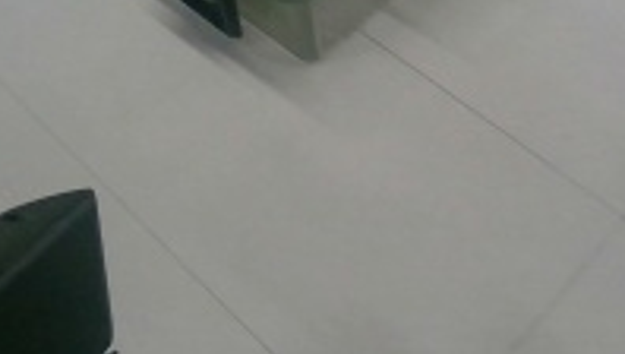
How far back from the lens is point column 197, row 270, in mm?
194
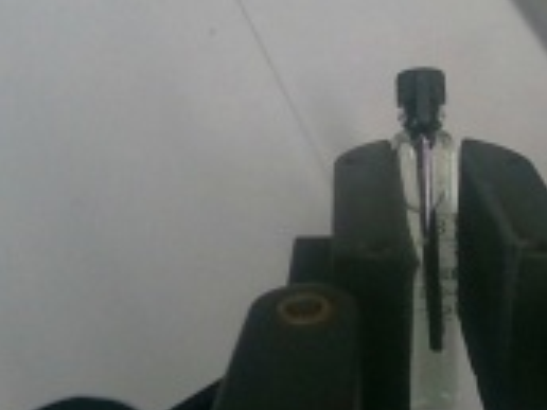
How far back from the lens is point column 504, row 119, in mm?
145
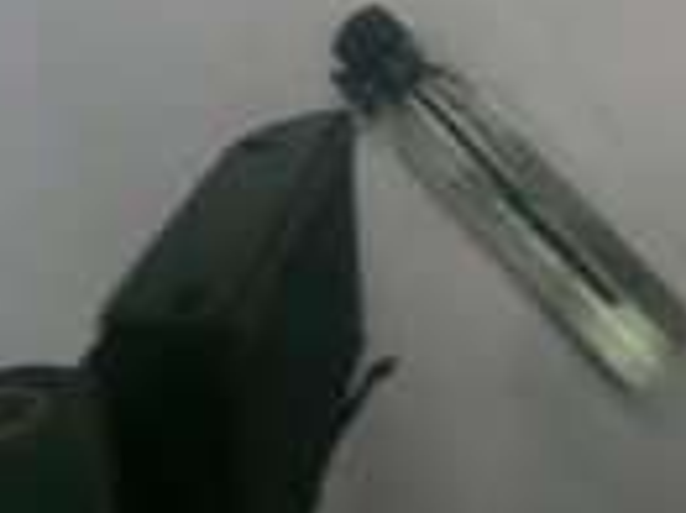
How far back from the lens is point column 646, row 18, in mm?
127
